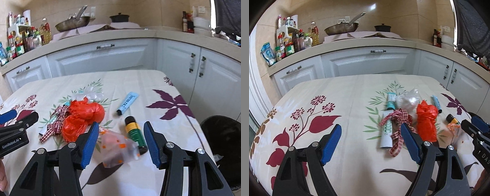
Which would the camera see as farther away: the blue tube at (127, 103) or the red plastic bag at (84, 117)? the blue tube
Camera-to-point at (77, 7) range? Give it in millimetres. 816mm
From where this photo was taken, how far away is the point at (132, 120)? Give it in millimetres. 187mm
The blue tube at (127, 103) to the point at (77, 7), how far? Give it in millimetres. 1241mm
